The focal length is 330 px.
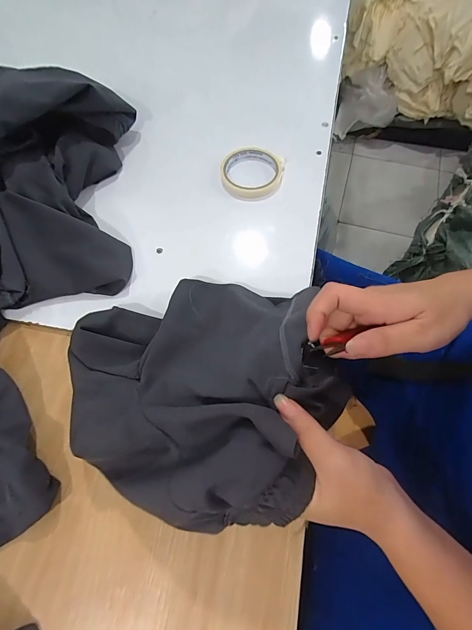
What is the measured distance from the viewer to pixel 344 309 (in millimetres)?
243

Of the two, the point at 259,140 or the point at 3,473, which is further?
the point at 259,140

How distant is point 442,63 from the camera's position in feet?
3.733

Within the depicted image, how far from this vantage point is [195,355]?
1.150ft

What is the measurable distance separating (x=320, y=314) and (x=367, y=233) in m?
1.248

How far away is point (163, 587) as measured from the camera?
34.7 centimetres

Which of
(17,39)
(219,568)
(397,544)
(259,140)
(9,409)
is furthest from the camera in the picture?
(259,140)

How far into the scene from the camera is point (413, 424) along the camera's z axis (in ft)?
1.226

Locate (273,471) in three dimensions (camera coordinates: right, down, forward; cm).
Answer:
(2.7, 10.5, 22.7)

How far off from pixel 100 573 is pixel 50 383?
20.8 cm

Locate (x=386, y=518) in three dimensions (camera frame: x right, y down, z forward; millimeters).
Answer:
(103, 136, 223)

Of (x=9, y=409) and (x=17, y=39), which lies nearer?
(x=9, y=409)

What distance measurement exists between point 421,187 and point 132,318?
148.2 centimetres

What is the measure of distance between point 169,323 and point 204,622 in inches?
11.45

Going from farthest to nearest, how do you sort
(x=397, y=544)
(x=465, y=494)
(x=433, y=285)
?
1. (x=465, y=494)
2. (x=433, y=285)
3. (x=397, y=544)

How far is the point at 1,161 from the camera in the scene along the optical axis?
48.1 cm

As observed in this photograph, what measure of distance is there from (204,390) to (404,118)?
1.596m

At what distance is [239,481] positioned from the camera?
0.753 feet

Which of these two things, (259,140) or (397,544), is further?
(259,140)

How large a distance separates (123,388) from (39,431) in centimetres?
12.4

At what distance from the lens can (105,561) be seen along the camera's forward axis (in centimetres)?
35.8

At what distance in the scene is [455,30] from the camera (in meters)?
1.050

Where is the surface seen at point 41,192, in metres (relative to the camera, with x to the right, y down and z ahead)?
(-0.258, -0.167, 0.457)
